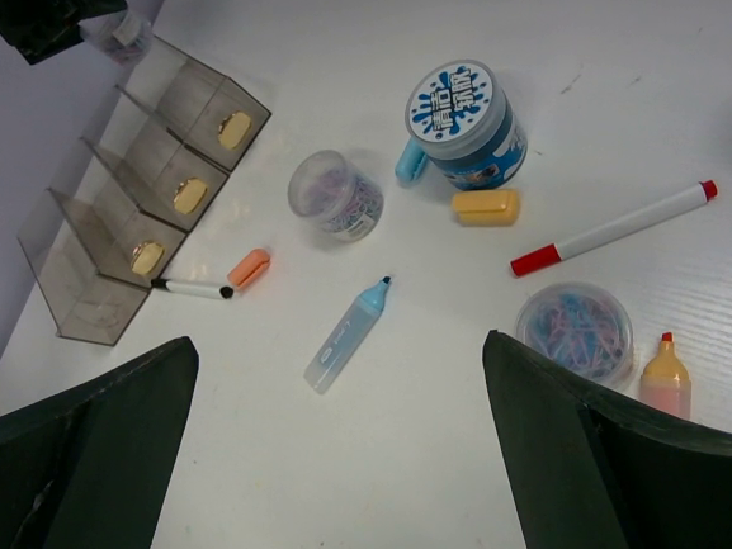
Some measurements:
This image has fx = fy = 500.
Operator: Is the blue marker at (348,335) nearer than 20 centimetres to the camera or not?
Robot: Nope
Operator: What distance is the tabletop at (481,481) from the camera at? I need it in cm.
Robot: ~30.9 centimetres
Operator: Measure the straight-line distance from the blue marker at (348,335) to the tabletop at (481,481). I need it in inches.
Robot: ~5.5 inches
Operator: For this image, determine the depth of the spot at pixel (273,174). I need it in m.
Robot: ~0.499 metres
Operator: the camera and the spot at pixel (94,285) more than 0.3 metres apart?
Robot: Yep
